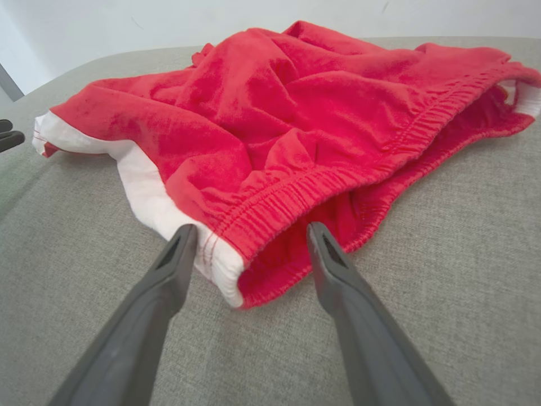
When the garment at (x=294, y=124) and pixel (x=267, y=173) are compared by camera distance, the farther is the garment at (x=294, y=124).
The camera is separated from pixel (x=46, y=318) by 0.150 m.
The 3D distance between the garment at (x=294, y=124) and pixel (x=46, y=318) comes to 0.188 m.
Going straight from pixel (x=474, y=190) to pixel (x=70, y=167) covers 0.309 m.
